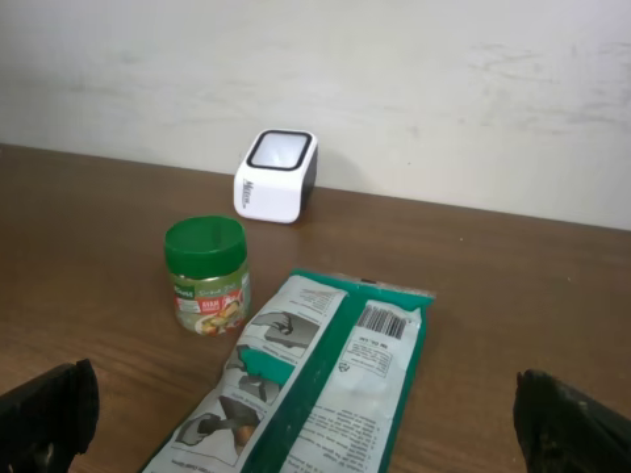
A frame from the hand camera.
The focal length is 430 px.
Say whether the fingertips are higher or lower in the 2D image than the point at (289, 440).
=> Higher.
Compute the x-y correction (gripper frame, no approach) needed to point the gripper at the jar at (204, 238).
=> 7.4 centimetres to the left and 7.2 centimetres down.
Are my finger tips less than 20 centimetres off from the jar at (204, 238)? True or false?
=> False.
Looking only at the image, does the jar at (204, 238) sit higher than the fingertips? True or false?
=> True.
